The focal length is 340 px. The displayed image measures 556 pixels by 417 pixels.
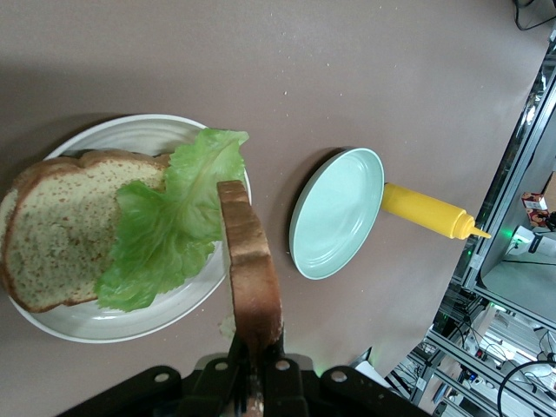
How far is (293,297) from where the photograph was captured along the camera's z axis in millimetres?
533

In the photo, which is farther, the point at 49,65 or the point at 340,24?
the point at 340,24

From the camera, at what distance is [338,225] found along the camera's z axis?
20.88 inches

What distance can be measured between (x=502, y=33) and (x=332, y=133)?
58.9 cm

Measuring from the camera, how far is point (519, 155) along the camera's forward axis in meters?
1.738

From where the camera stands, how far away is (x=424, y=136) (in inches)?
25.44

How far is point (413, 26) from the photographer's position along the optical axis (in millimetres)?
477

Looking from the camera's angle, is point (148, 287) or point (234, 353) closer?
point (234, 353)

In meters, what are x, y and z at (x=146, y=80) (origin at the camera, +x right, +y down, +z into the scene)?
(-0.102, -0.100, 0.253)

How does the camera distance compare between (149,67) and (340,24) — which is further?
(340,24)

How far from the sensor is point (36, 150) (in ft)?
0.730

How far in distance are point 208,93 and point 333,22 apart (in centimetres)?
17.5

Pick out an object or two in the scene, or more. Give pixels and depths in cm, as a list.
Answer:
- lettuce [169,228]: 25.9 cm
- bottom slice [61,228]: 21.0 cm

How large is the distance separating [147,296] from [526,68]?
3.940 ft

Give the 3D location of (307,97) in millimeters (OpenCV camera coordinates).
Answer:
(31, -130, 382)

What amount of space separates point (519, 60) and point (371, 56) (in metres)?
0.733

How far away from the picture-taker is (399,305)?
0.988 meters

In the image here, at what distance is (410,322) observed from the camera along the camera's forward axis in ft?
3.865
